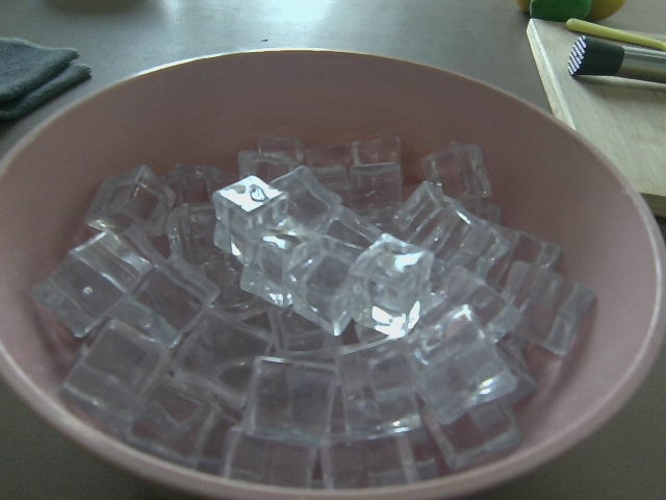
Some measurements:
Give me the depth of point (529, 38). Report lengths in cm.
Around 52.9 cm.
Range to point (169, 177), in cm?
Around 20.7 cm.
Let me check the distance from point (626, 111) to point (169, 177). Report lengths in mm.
Around 359 mm.
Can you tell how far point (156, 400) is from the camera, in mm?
Around 137 mm.
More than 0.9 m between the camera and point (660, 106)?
Nope.
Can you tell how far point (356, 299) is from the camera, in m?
Around 0.165 m.
